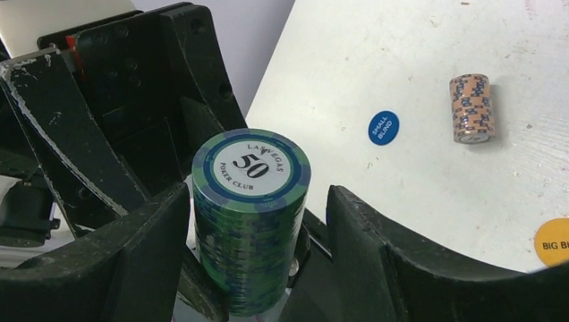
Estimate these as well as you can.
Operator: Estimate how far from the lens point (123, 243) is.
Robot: About 8.5 cm.
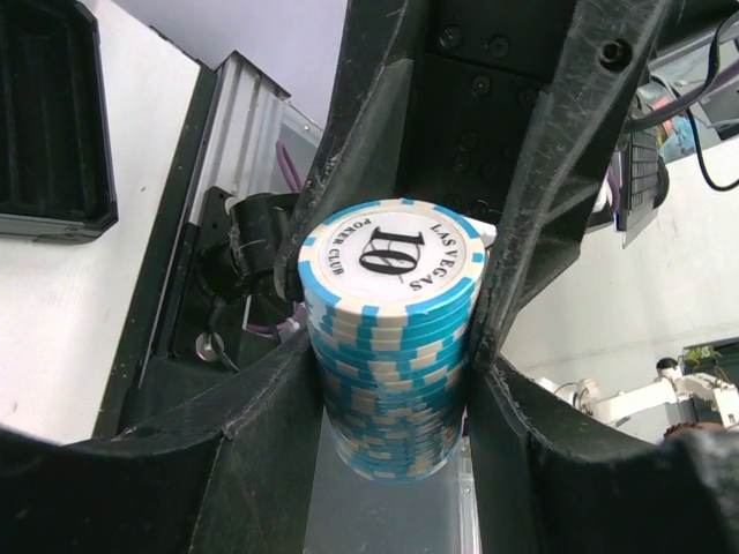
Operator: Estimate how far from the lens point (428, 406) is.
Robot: About 11.6 cm.
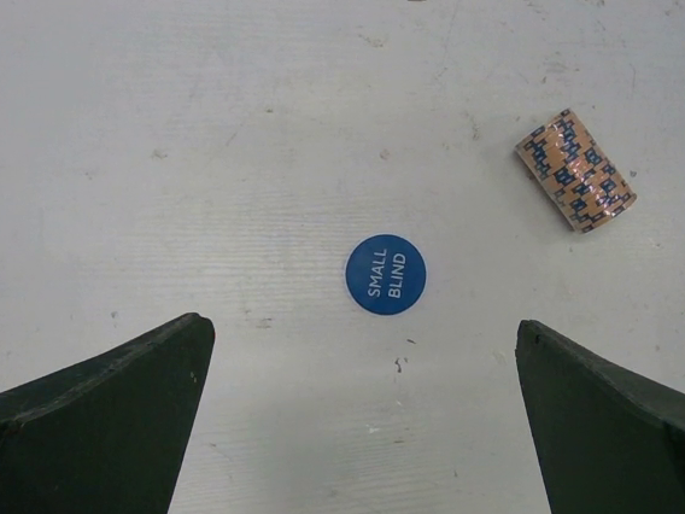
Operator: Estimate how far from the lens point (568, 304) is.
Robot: About 32.1 cm.
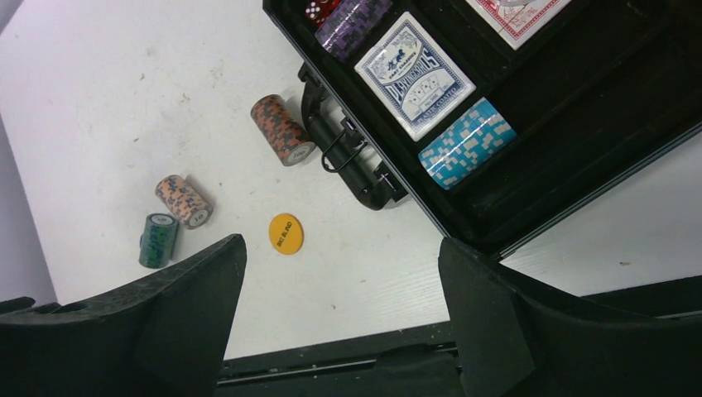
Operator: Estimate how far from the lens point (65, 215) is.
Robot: About 66.1 cm.
